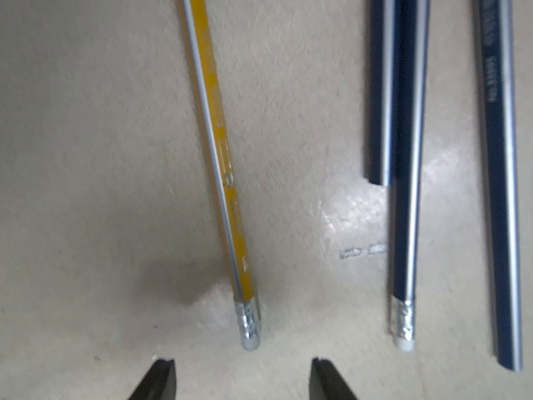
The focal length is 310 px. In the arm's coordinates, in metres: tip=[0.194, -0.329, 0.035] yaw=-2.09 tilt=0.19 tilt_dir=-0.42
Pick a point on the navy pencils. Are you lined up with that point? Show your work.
Navy pencils: at (495, 144)
Going straight down, the gripper lands at: (250, 333)
Error right in the image ≈ 0.073 m
Error up in the image ≈ 0.064 m
Image right, in the arm's axes = (cos(yaw), sin(yaw)) = (cos(-2.09), sin(-2.09)) = (-0.496, -0.868)
Image up, in the arm's axes = (-sin(yaw), cos(yaw)) = (0.868, -0.496)
Move = error right × image right + error up × image up = 0.073 × (-0.496, -0.868) + 0.064 × (0.868, -0.496) = (0.019, -0.095) m
New position = tip + move = (0.194, -0.329) + (0.019, -0.095) = (0.213, -0.424) m
Distance to move = √(0.019² + (-0.095)²) = 0.097 m
Lined up (within 0.02 m)? 0.097 ≥ 0.02, so no
